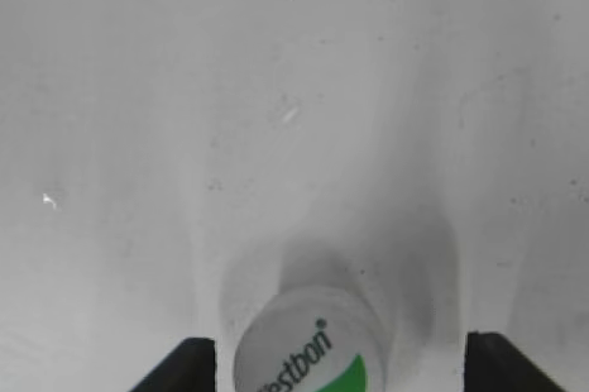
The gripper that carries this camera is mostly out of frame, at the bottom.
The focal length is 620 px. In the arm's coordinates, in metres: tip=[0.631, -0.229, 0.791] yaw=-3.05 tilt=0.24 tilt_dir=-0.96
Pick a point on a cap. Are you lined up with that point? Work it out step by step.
Cap: pixel (309, 383)
Going straight down, the gripper lands at: (342, 381)
Gap right in the image ≈ -0.006 m
Gap up in the image ≈ 0.001 m
Image right, in the arm's axes = (cos(yaw), sin(yaw)) = (cos(-3.05), sin(-3.05)) = (-0.996, -0.091)
Image up, in the arm's axes = (-sin(yaw), cos(yaw)) = (0.091, -0.996)
Move = gap right * image right + gap up * image up = -0.006 * (-0.996, -0.091) + 0.001 * (0.091, -0.996) = (0.006, 0.000) m
Goal = tip + move = (0.631, -0.229) + (0.006, 0.000) = (0.637, -0.229) m
Distance to move = sqrt(0.006^2 + 0.000^2) = 0.006 m
Lined up (within 0.02 m)? 0.006 < 0.02, so yes
